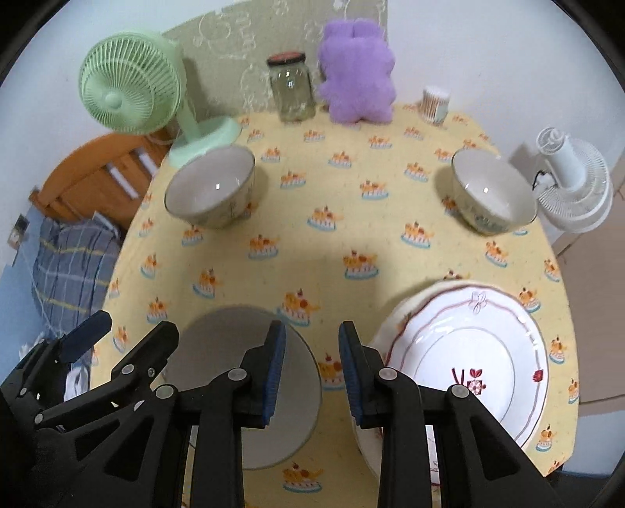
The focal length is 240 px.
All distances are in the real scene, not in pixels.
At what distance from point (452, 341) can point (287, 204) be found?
9.96 inches

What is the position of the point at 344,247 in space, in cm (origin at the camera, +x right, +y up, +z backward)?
(3.8, 2.2, -27.1)

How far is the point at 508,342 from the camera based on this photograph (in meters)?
0.164

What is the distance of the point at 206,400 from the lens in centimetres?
6.4

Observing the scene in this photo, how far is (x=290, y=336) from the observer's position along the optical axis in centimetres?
15.9

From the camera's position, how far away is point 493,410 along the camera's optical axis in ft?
0.476

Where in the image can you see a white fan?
[574, 187]

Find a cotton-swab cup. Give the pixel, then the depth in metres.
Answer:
(436, 102), 0.334 metres

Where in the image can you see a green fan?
(128, 89)

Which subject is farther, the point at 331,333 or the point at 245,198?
the point at 245,198

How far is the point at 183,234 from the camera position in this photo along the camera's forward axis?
31.5 centimetres

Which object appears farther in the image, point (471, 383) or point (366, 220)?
point (366, 220)

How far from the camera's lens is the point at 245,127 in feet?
1.414

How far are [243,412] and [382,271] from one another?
216mm

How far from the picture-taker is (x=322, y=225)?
289 millimetres

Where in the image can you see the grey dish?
[217,347]

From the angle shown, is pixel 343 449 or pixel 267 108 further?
pixel 267 108

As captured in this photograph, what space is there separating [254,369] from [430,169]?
362mm

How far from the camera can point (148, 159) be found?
0.541 m

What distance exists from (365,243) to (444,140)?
28.6 centimetres

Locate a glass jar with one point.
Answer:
(293, 89)

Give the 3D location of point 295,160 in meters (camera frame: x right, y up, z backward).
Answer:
(-0.023, 0.170, -0.353)

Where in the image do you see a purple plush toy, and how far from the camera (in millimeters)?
(355, 74), 306 millimeters
